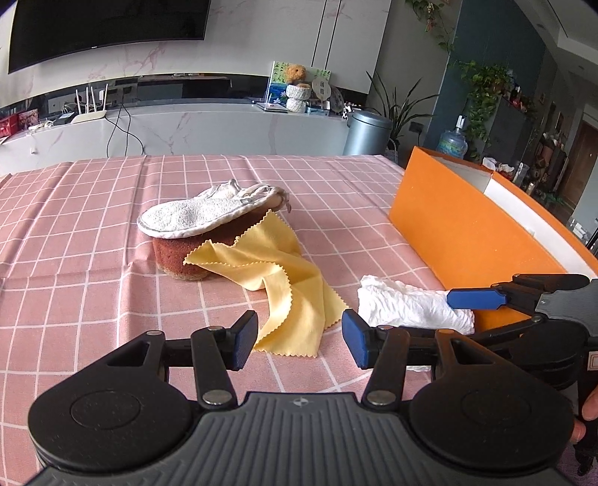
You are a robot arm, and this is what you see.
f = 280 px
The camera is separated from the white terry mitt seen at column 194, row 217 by 23.7 centimetres.
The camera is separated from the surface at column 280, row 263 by 23.6 centimetres.
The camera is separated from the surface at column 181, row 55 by 113.0 centimetres.
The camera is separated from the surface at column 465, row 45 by 165.6 centimetres.
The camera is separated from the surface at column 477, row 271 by 24.6 centimetres.
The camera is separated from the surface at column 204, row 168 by 42.7 centimetres.
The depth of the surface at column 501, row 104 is 187.7 centimetres.
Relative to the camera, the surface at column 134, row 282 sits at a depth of 21.9 centimetres.
